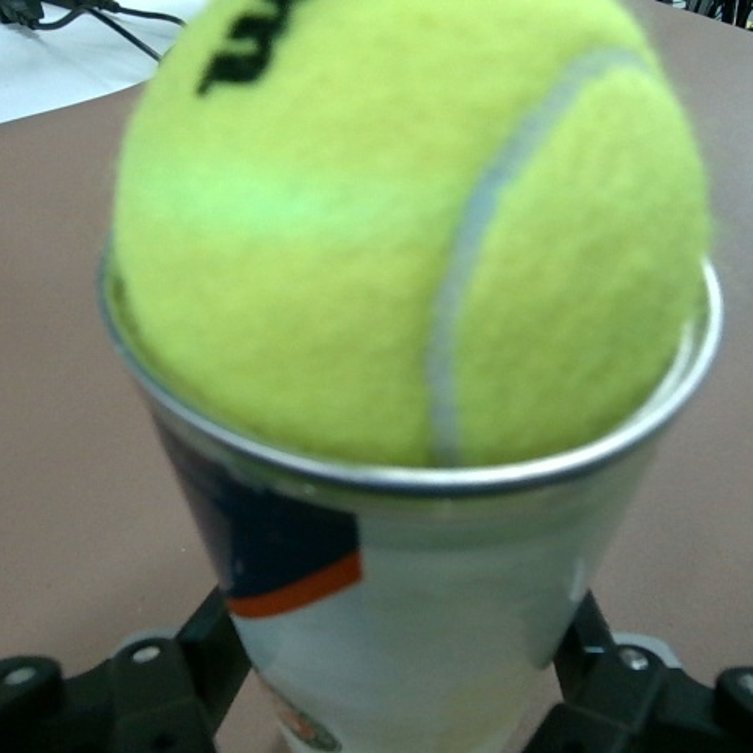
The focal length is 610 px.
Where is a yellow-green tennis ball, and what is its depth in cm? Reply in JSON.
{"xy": [408, 218], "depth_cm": 5.7}
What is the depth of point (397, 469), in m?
0.062
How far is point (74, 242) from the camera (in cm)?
38.4
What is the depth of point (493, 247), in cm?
5.9
